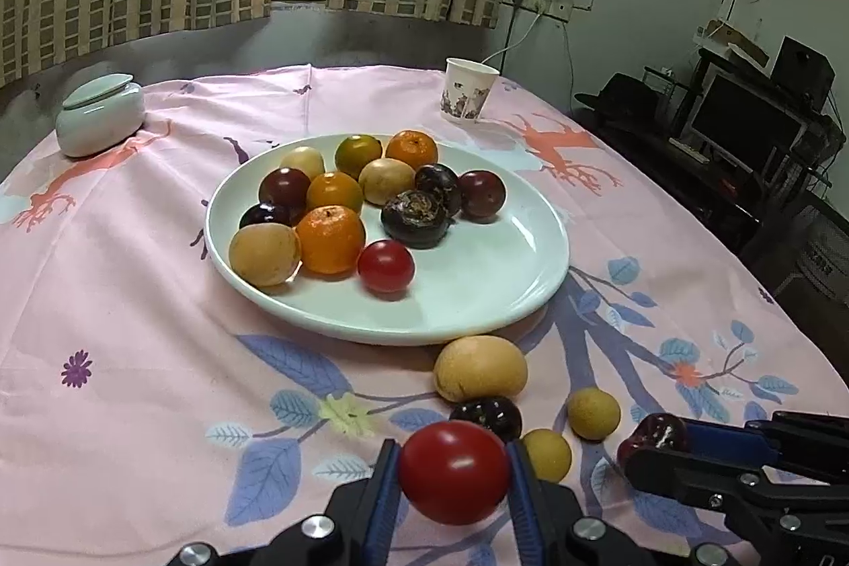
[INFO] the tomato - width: 1.2 inches
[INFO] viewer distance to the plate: 11.8 inches
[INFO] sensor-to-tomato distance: 4.0 inches
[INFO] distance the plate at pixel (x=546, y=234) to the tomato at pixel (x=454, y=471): 9.5 inches
